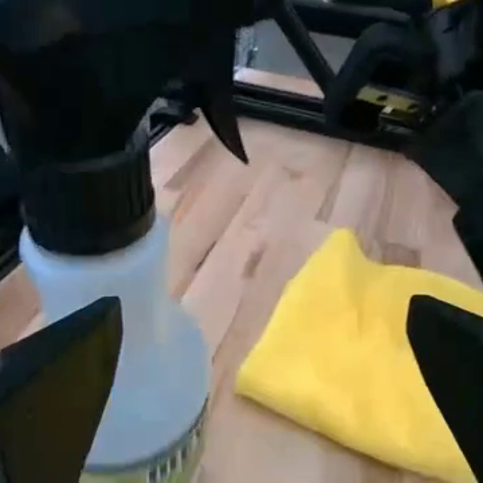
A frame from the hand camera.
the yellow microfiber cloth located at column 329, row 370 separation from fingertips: 20.2cm
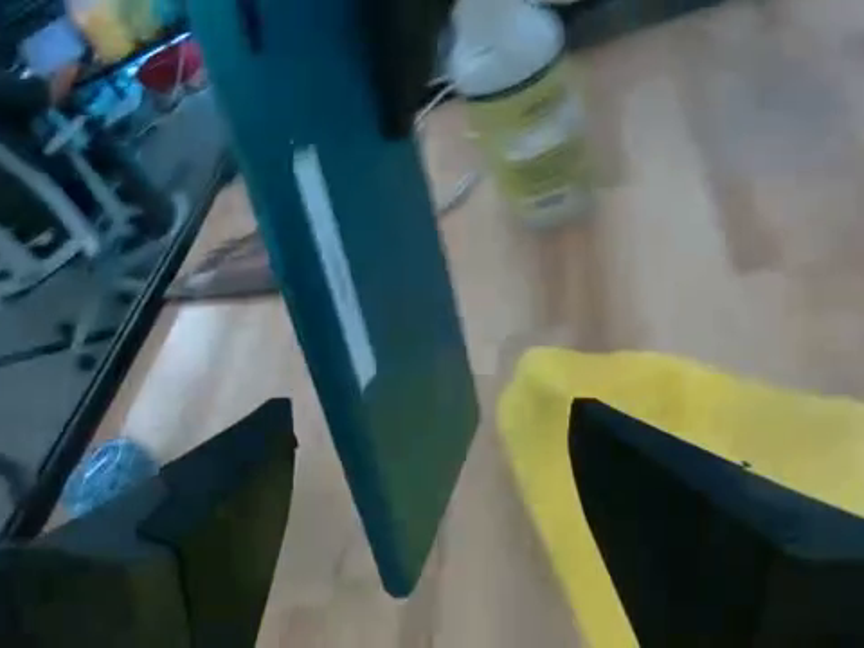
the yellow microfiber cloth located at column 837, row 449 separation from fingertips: 23.6cm
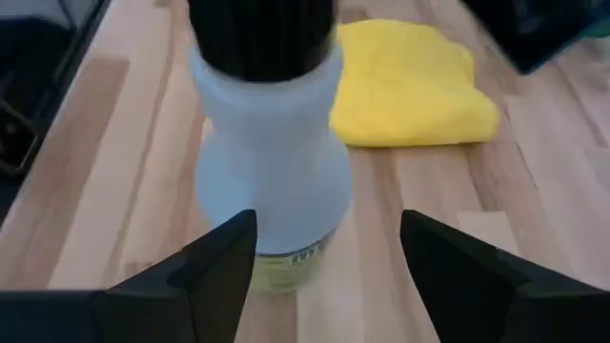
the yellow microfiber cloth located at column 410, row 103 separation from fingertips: 22.1cm
